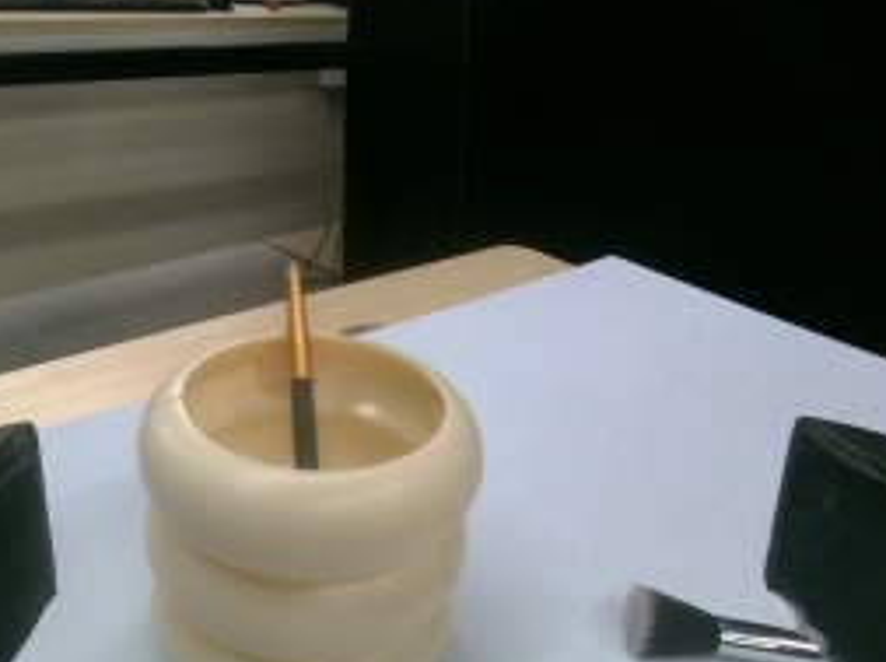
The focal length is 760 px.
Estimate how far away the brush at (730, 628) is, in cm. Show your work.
Physical size ≈ 6.1 cm
Edges: (624, 620), (798, 634)
Apparent size = √((798 − 624)² + (634 − 620)²) = 175 px
Depth = focal length × physical size / apparent size = 760 × 6.1 / 175 = 26.5 cm
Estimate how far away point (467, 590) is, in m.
0.297
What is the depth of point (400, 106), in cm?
136.4
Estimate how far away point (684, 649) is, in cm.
26.8
